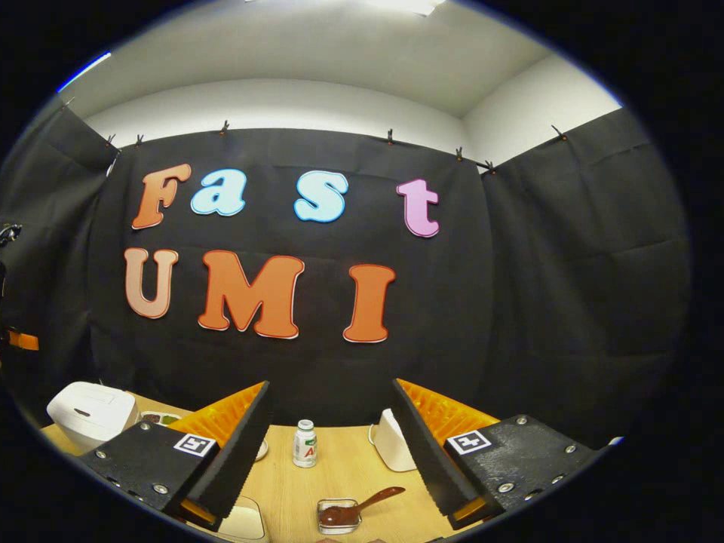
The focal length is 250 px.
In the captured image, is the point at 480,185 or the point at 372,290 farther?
the point at 480,185

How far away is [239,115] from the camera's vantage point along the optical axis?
0.958 metres

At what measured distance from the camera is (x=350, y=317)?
0.811 meters

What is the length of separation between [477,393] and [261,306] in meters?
0.963

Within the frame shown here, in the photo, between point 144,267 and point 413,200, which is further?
point 413,200

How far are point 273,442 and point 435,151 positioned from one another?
61.38 inches

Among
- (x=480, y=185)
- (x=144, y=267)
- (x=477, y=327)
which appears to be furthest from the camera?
(x=480, y=185)

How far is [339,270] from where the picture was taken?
82.4 centimetres

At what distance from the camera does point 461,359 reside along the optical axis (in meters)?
0.884

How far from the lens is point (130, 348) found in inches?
21.75

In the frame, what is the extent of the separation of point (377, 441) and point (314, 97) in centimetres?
193.2

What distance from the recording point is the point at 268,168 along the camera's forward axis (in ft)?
2.650

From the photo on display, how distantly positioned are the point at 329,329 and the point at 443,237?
2.021 ft

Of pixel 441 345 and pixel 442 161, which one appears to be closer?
pixel 441 345

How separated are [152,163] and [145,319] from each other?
75.6 centimetres

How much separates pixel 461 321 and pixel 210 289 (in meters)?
0.949

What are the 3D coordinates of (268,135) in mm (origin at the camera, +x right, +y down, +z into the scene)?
(-376, -669, 825)

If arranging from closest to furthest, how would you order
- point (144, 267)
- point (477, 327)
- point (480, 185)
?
point (144, 267), point (477, 327), point (480, 185)

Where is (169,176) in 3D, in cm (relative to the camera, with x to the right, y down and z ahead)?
(-75.5, -45.3, 67.0)

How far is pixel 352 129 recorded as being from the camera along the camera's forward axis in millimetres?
1153

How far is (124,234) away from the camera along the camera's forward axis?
1.933 ft

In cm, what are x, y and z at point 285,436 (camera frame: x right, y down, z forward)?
(-22.3, 60.2, 57.7)

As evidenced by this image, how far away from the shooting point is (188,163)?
2.306ft
